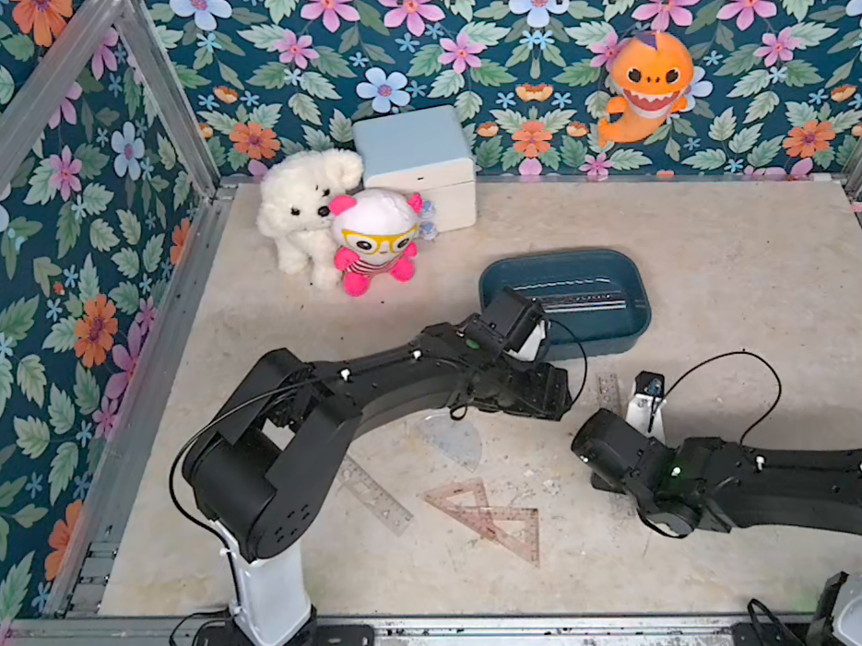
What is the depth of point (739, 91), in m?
1.13
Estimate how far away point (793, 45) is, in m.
1.06
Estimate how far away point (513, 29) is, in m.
1.04
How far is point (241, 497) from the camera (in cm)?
48.1
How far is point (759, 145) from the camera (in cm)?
121.5
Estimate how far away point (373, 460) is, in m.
0.91
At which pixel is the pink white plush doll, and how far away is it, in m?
(377, 229), 0.954 m
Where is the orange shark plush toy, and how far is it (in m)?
(653, 71), 0.983 m
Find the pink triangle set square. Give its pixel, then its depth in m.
(479, 515), 0.857 m
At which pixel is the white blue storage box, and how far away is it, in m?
(426, 152), 1.043 m
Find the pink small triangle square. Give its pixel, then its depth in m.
(518, 530), 0.847 m
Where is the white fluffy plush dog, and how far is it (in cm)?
(297, 191), 94.9 cm
